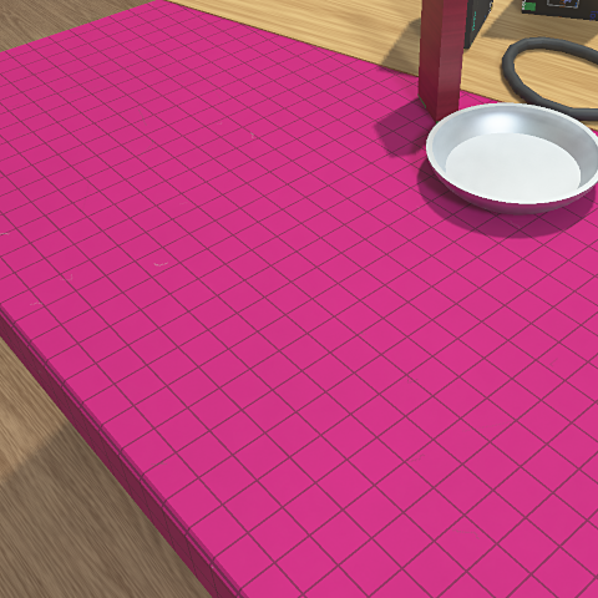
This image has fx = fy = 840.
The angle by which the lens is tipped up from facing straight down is 47°.
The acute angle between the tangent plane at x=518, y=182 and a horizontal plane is 0°.
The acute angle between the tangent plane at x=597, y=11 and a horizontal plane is 90°.
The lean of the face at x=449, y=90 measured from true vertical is 0°.
